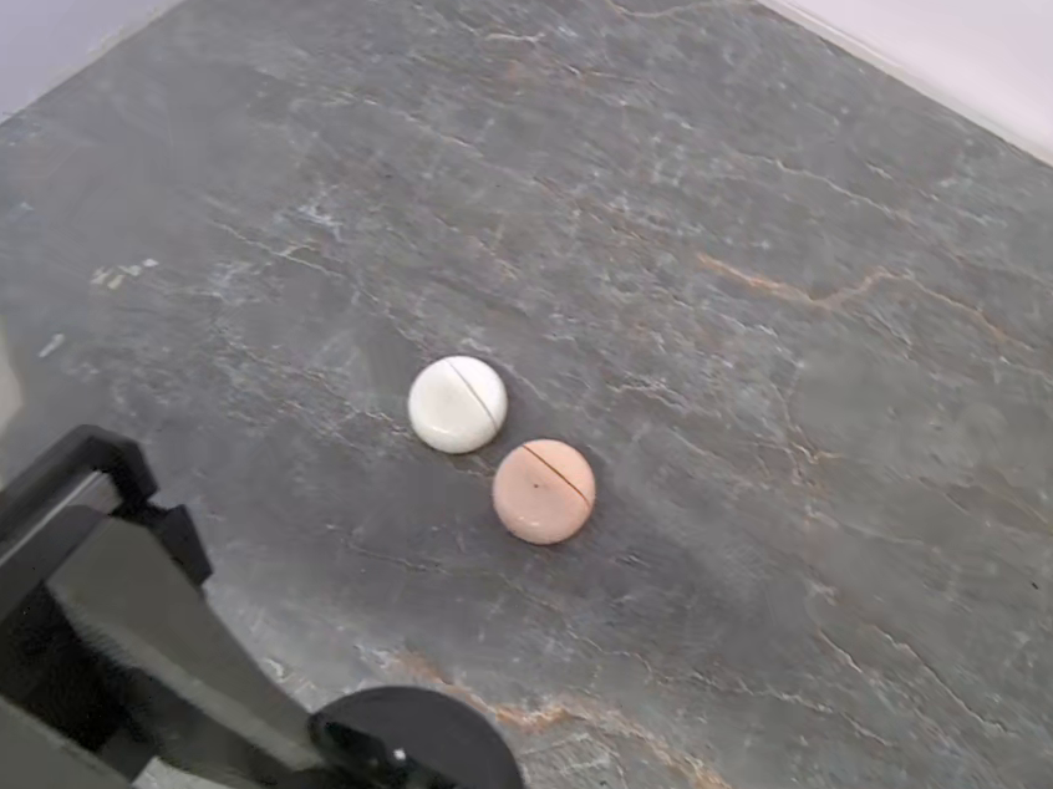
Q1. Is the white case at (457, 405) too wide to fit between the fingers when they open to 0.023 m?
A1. Yes

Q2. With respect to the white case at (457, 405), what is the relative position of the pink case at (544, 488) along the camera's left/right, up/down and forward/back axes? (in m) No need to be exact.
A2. 0.04 m right, 0.04 m down and 0.02 m back

